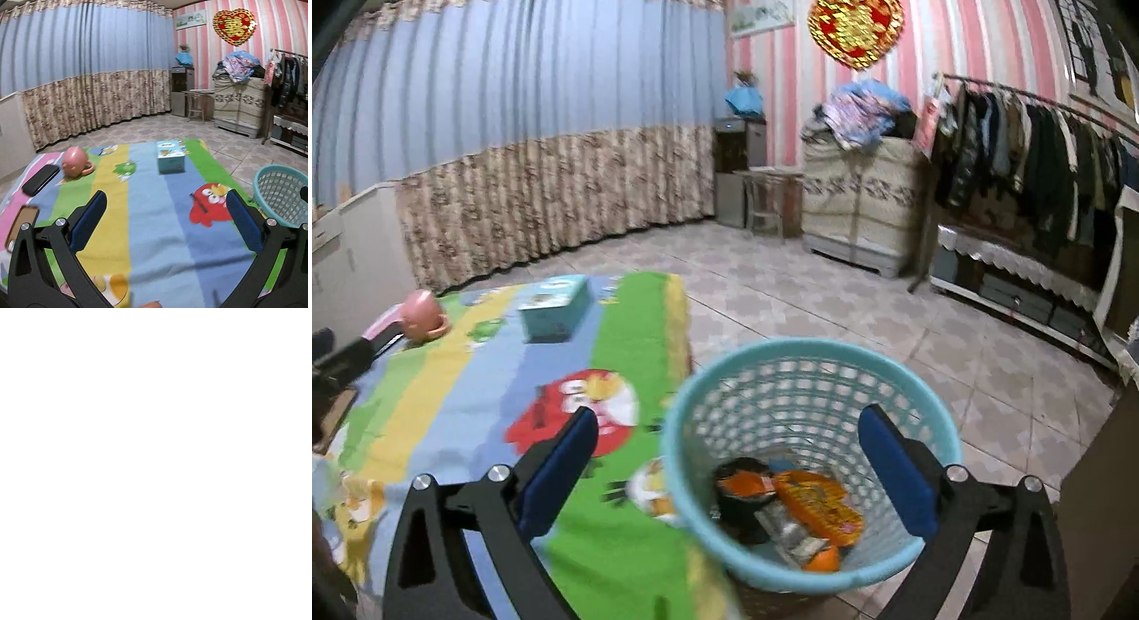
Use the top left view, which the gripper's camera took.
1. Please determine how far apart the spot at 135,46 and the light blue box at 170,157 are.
Around 2681 millimetres.
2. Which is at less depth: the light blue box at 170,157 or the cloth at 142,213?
The cloth.
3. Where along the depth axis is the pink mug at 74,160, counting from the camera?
Around 371 millimetres.
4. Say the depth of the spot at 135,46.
Around 2154 millimetres.
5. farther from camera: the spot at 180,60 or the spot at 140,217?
The spot at 180,60.
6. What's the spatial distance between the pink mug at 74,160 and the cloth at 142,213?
Around 244 millimetres.
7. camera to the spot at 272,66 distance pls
Around 1099 millimetres.
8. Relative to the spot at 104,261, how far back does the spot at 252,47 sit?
Around 1294 millimetres.
